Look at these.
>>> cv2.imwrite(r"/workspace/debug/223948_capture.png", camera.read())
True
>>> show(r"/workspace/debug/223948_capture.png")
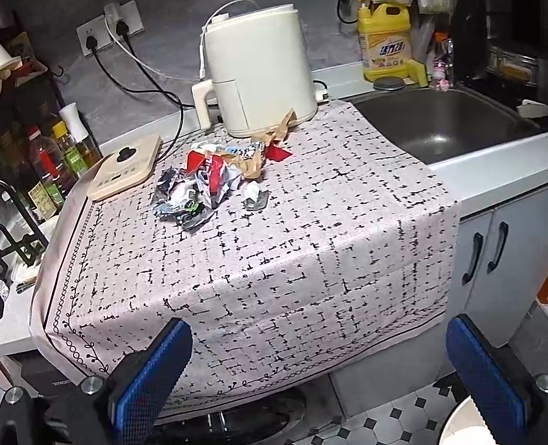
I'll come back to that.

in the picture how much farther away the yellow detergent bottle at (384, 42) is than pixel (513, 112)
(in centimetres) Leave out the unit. 18.2
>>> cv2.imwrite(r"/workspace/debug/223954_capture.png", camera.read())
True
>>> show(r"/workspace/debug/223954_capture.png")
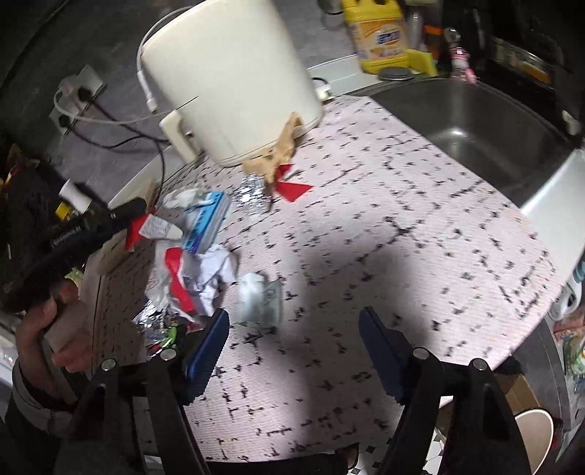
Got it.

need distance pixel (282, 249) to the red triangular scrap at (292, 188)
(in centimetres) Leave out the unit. 6.8
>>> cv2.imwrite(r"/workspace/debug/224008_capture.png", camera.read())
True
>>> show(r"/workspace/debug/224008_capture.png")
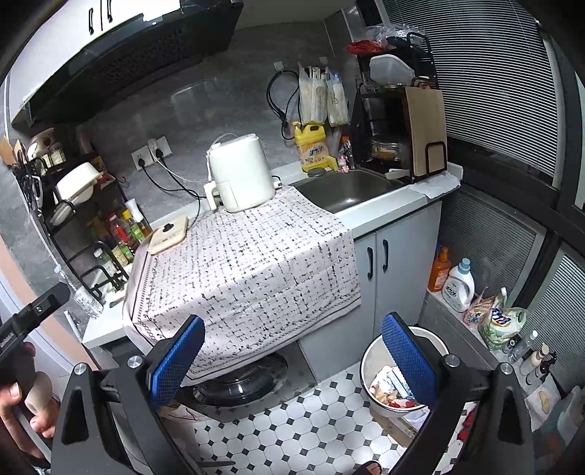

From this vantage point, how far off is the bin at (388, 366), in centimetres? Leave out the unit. 61.6
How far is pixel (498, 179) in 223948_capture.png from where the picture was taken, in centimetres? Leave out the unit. 38.3
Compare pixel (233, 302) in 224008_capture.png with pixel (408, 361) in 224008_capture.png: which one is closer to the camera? pixel (408, 361) in 224008_capture.png
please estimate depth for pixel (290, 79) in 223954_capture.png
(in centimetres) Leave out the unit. 23.0
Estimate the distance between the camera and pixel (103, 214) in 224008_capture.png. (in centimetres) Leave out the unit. 66.8
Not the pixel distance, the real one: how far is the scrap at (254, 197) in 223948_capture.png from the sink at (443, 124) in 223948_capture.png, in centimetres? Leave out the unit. 56.4
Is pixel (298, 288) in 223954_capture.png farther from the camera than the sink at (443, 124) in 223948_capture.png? no
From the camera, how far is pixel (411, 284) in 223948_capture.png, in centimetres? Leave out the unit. 45.2
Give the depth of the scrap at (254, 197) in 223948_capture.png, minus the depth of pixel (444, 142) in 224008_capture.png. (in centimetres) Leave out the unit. -13.0
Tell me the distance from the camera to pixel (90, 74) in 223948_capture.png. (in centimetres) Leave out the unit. 68.3
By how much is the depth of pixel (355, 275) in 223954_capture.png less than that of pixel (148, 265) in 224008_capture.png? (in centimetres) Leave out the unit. 51.8
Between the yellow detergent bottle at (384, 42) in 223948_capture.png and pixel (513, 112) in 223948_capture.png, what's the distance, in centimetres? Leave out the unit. 37.2
